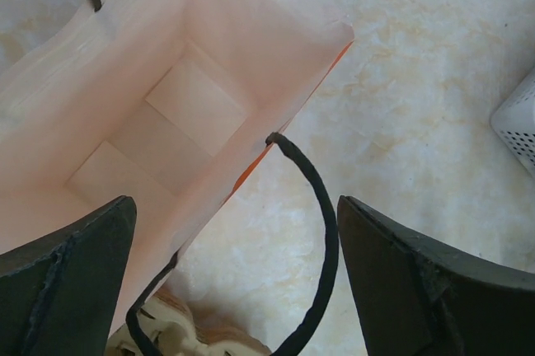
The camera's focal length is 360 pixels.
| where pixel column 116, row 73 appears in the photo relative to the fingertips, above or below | above |
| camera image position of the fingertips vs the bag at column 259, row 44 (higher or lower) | lower |
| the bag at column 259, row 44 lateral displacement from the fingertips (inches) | 0.7 right |
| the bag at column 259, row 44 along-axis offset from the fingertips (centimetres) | 15.3 |
